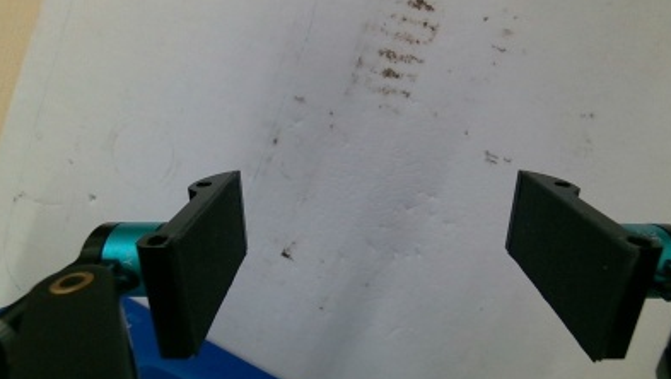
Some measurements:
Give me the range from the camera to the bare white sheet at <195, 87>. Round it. 10in
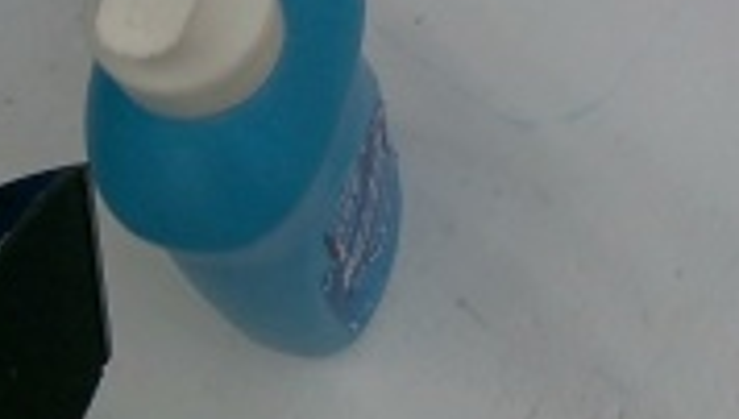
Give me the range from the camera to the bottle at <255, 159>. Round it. 7in
